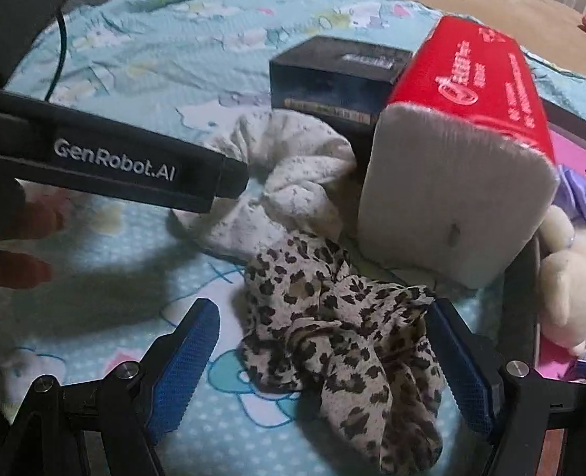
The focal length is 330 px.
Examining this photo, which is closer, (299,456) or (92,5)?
(299,456)

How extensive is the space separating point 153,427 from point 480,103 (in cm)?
14.8

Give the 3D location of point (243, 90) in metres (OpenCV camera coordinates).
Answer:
(-0.046, -0.128, 0.264)

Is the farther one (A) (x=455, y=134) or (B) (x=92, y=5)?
(B) (x=92, y=5)

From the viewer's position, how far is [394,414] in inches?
4.21

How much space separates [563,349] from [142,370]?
182 millimetres

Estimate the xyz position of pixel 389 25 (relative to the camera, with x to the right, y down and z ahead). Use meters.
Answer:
(0.126, -0.290, 0.362)

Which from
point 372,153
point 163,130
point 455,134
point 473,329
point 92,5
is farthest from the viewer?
point 92,5

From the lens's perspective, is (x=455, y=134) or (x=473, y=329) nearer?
(x=455, y=134)

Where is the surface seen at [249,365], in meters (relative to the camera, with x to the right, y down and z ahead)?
(-0.019, 0.053, 0.129)

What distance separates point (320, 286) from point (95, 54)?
1.368ft

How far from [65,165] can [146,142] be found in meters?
0.024

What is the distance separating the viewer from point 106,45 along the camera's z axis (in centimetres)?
34.1

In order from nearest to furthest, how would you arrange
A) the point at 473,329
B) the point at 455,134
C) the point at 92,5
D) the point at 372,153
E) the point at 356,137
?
the point at 455,134 → the point at 372,153 → the point at 473,329 → the point at 356,137 → the point at 92,5

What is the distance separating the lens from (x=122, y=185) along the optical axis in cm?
7.9

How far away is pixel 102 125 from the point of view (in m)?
0.070

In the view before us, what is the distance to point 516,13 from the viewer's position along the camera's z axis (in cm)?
50.8

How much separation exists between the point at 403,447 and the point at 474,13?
2.217 feet

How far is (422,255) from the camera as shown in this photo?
5.85 inches

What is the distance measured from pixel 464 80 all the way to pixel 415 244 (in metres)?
0.079

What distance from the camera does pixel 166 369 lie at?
8.0cm

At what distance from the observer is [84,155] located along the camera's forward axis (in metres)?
0.069

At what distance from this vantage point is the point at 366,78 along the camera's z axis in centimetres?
15.3
